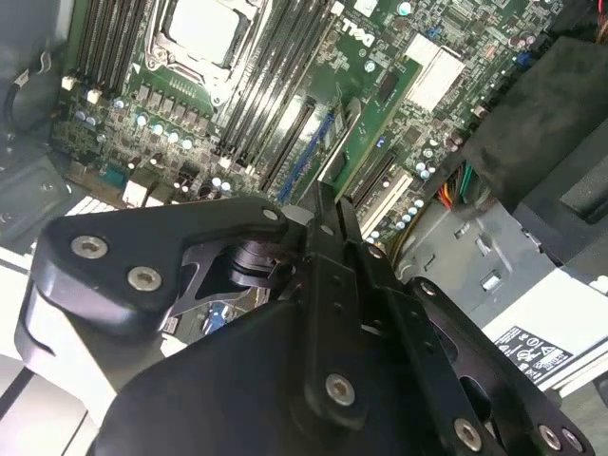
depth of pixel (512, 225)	244 mm
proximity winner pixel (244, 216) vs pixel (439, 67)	pixel (244, 216)
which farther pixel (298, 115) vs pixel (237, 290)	pixel (298, 115)
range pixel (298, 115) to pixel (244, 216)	217 mm
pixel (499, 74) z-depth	284 mm
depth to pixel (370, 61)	284 mm
